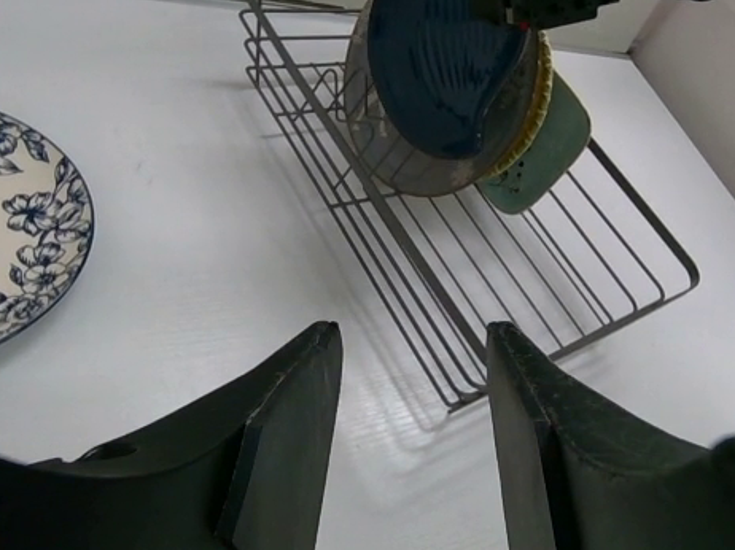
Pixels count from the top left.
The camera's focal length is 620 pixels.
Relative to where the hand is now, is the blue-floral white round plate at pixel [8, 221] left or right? left
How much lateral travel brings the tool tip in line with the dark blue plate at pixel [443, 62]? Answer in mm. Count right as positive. 12
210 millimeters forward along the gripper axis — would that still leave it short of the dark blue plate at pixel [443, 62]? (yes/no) yes
